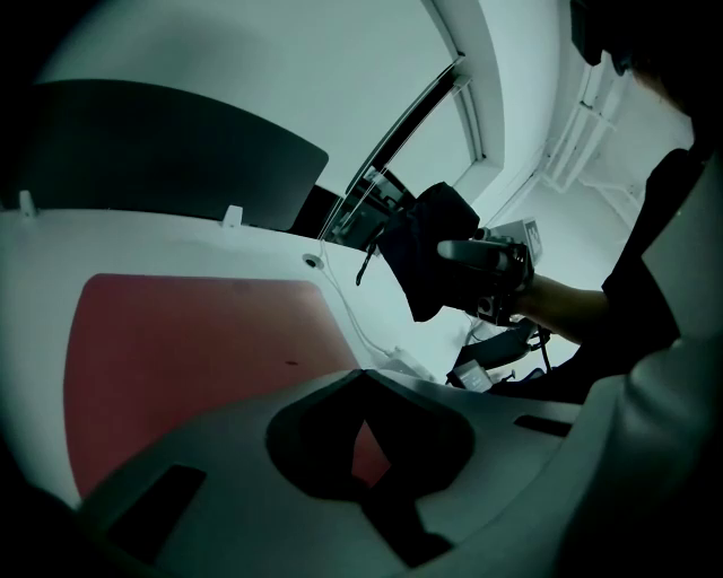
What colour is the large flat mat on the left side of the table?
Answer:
The mat is a dull red or pink.
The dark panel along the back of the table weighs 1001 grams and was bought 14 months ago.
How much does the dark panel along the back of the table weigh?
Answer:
It weighs 1001 grams.
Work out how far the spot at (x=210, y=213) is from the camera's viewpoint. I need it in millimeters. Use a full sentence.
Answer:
In camera coordinates, the spot at (x=210, y=213) has a depth of 286 mm.
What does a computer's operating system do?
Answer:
It manages the computer's hardware and lets other programs run.
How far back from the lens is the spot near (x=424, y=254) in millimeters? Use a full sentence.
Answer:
The picture puts the spot near (x=424, y=254) at a depth of 176 mm.
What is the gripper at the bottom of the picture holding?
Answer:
Nothing that can be seen
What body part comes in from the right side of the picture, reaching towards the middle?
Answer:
Arm
